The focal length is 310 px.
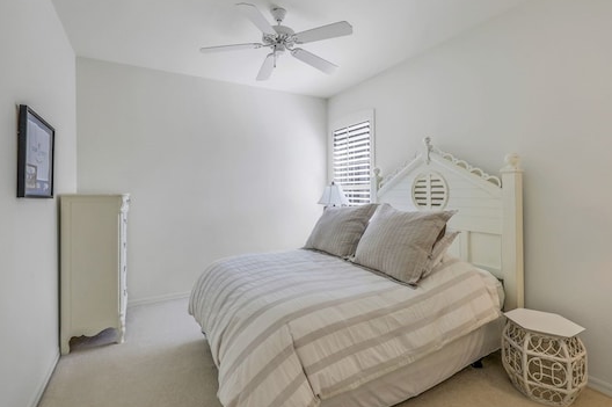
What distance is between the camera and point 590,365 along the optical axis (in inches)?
78.2

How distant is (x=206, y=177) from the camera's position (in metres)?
3.78

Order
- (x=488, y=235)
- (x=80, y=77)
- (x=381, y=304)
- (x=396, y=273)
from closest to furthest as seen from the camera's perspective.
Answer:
(x=381, y=304)
(x=396, y=273)
(x=488, y=235)
(x=80, y=77)

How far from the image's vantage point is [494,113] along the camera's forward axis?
97.2 inches

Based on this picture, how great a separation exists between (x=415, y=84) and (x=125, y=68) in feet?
10.3

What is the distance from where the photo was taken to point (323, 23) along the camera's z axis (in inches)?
97.9

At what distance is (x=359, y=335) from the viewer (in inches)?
60.8

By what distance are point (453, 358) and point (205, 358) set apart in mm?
1719

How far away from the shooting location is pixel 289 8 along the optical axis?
2279mm

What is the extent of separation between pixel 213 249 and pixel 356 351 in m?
2.72

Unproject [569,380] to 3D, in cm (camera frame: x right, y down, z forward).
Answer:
(143, 96, 172)

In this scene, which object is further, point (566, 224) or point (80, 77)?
point (80, 77)

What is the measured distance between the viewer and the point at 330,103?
454cm

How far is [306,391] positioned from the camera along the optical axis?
1337 millimetres

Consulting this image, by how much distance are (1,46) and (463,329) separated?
282cm

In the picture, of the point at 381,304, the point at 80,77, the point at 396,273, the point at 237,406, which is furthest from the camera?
the point at 80,77

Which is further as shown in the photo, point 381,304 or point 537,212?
point 537,212

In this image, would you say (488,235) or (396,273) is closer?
(396,273)

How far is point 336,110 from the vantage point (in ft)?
14.5

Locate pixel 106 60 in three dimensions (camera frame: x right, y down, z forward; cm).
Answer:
(-214, -153, 322)

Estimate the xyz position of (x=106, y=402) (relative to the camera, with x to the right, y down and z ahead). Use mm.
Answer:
(-1176, 1167, 1838)

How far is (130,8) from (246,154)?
200 cm

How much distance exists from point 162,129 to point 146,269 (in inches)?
63.4
